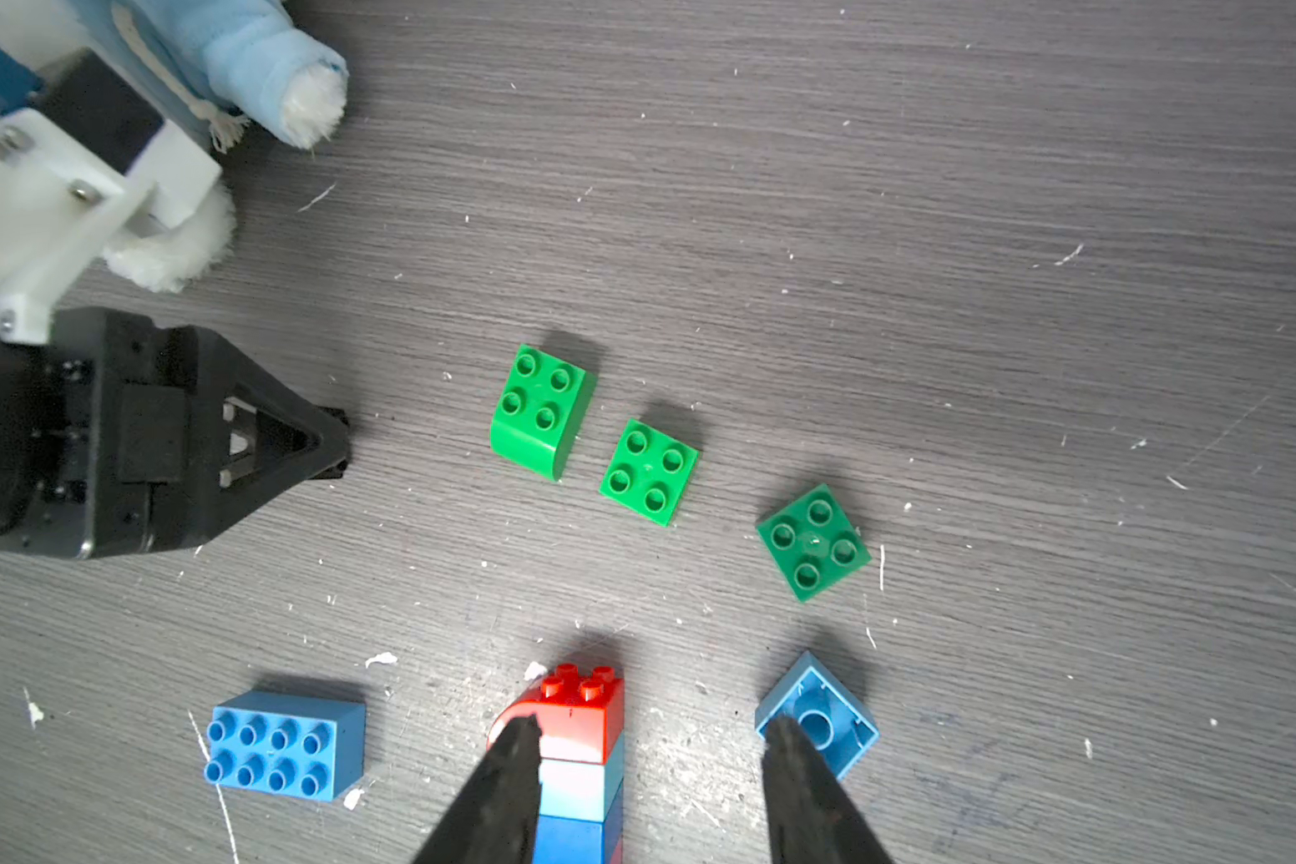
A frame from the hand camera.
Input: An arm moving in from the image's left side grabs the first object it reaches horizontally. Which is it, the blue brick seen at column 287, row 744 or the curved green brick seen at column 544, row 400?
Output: The blue brick.
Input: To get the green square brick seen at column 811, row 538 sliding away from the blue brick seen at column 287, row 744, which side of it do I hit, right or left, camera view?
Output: Left.
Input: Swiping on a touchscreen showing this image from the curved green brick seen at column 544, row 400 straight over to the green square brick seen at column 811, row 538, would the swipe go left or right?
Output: Right.
